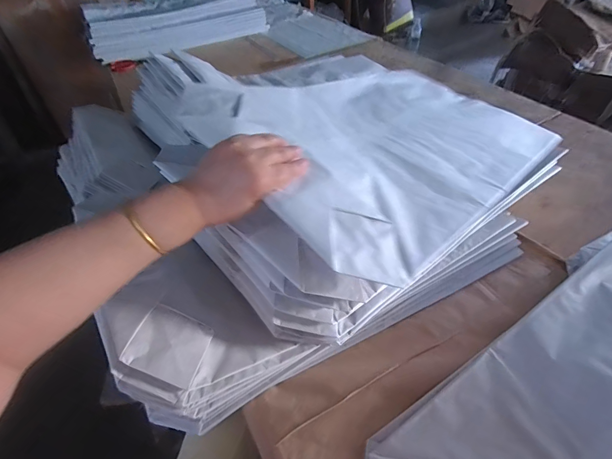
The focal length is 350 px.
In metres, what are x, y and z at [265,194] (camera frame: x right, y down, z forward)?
(-0.039, -0.034, 0.331)

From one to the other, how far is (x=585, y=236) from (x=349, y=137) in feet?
1.60

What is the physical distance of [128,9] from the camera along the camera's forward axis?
1.41m

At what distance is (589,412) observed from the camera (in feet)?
1.33

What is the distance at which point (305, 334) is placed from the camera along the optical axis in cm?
40.8

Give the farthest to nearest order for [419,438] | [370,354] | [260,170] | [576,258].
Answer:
1. [576,258]
2. [370,354]
3. [419,438]
4. [260,170]

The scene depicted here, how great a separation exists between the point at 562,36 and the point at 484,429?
7.749 ft

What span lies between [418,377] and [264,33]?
57.28 inches

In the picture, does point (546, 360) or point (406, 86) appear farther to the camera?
point (406, 86)

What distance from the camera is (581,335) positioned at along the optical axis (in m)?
0.46

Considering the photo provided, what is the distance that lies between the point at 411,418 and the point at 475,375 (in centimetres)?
10.1

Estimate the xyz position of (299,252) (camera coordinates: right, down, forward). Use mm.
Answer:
(-7, 25, 377)

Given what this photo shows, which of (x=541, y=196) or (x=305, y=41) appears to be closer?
(x=541, y=196)

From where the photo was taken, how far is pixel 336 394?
45.8 cm

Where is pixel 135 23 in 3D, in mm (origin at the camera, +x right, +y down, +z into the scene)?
(-681, -824, 1386)

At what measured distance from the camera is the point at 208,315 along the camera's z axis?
0.44m

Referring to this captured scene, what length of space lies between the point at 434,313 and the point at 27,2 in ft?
7.26

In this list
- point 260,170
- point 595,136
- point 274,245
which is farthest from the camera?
point 595,136

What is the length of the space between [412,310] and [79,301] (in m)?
0.43

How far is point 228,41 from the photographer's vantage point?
145.2cm

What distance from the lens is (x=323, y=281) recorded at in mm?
360

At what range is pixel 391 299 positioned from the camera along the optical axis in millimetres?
522
